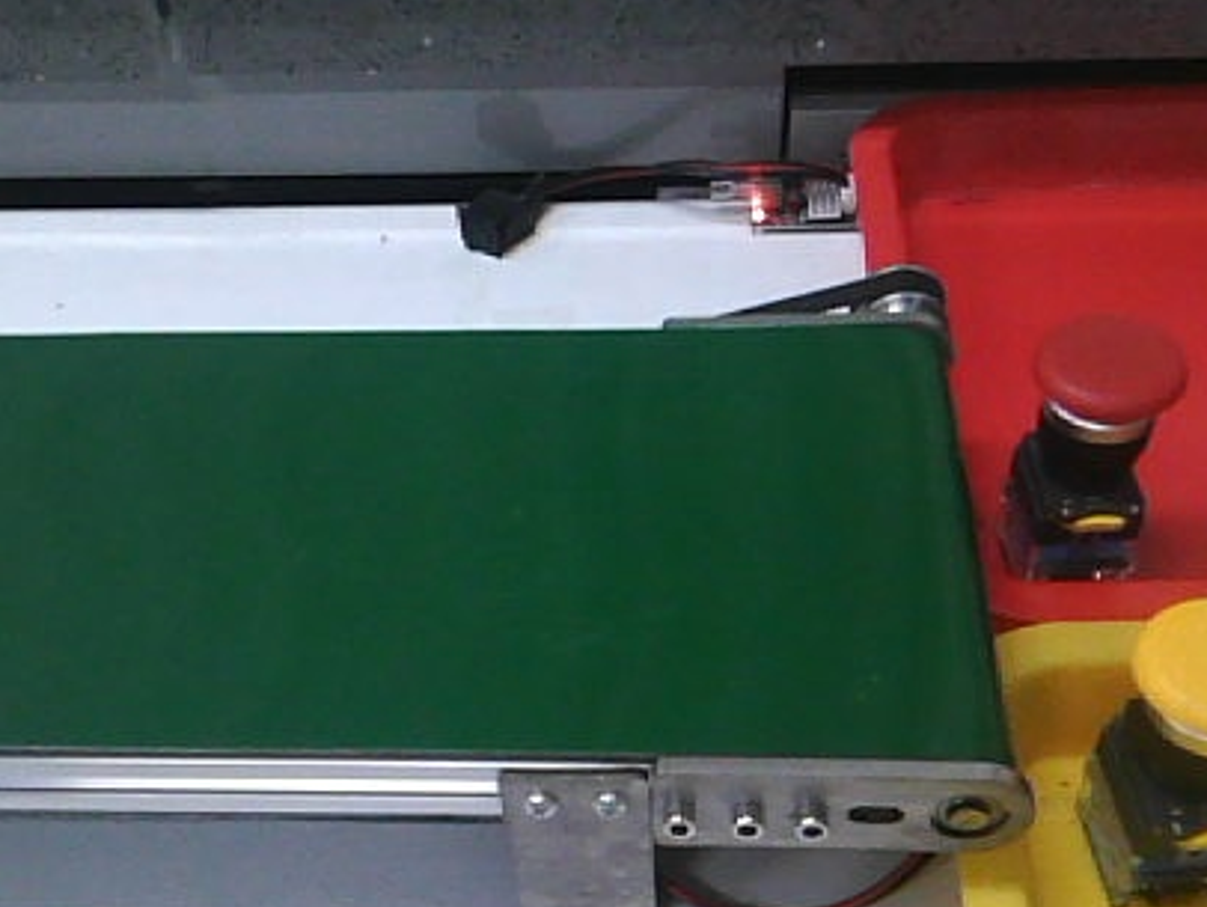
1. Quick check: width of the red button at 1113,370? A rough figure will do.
0.04 m
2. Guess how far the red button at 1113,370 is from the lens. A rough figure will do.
0.37 m
